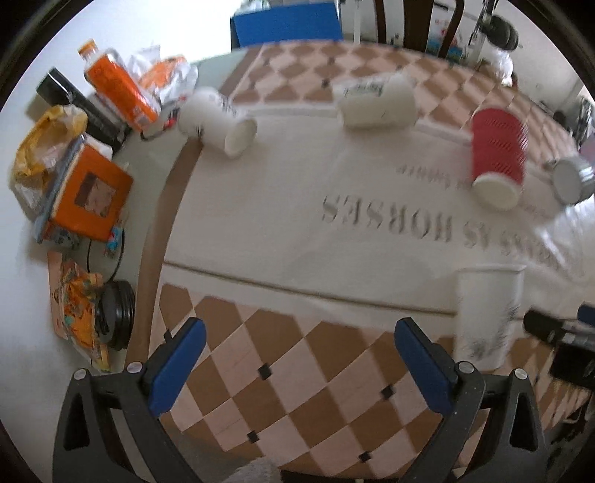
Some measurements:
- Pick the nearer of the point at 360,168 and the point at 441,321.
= point at 441,321
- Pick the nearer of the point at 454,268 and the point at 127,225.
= point at 454,268
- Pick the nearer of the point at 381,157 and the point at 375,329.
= point at 375,329
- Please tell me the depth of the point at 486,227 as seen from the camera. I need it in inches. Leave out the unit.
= 7.9
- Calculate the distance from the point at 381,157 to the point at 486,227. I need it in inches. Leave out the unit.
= 6.1
